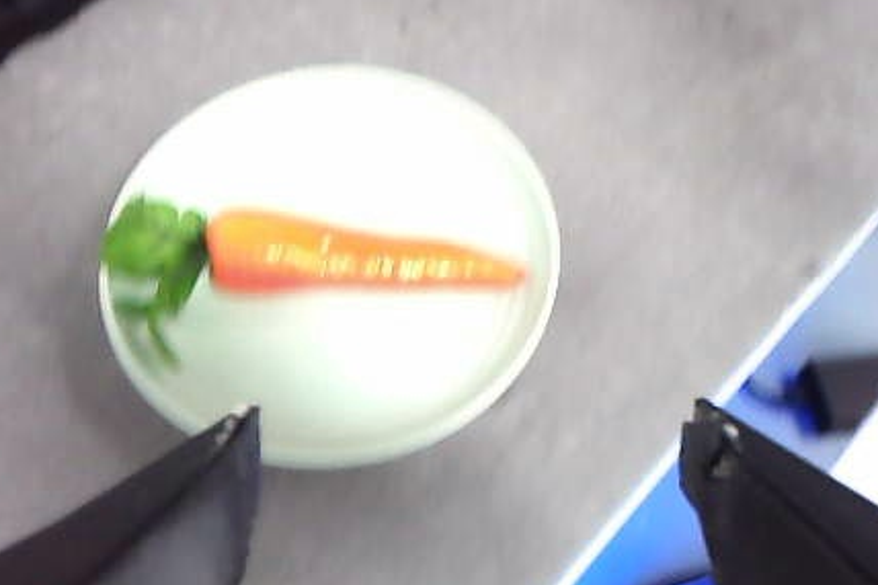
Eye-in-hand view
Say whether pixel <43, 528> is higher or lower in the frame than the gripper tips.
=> lower
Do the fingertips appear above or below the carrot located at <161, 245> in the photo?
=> below
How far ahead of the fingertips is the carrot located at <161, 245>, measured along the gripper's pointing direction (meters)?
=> ~0.265 m
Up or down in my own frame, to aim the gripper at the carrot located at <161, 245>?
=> down
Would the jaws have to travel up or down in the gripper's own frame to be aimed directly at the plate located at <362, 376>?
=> down
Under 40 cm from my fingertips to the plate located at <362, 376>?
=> yep
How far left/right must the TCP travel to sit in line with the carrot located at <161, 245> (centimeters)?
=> 13.6 cm to the left
